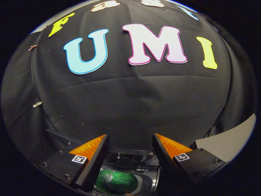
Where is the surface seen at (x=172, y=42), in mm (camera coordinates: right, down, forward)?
(231, -354, 364)

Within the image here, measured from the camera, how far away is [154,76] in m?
0.45

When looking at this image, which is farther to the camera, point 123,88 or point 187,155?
point 123,88

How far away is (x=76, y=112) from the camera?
0.56m

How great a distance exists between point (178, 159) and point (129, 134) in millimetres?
600

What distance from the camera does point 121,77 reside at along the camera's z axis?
1.506 ft

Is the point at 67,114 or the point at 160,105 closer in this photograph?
the point at 160,105

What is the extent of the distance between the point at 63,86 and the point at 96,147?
23.40 inches

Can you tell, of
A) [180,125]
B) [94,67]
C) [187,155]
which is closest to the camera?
[187,155]

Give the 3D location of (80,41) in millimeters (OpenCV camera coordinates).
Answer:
(-304, -400, 372)

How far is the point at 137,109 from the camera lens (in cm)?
52.6

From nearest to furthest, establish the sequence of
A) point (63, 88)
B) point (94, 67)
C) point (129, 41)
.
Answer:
point (129, 41) < point (94, 67) < point (63, 88)

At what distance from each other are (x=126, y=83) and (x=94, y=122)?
393mm

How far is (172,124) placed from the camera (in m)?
0.56

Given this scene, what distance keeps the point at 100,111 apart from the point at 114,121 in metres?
0.12

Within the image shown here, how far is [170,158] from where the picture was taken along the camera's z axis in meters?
0.07

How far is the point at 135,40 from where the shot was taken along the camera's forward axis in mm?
376

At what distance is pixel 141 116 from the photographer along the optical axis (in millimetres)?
544

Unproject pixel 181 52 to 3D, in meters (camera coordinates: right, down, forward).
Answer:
(0.282, -0.299, 0.380)

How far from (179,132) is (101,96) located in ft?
2.12

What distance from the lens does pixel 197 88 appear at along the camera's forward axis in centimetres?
44.7

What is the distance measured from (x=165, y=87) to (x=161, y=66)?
0.443 feet

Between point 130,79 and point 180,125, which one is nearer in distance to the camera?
point 130,79
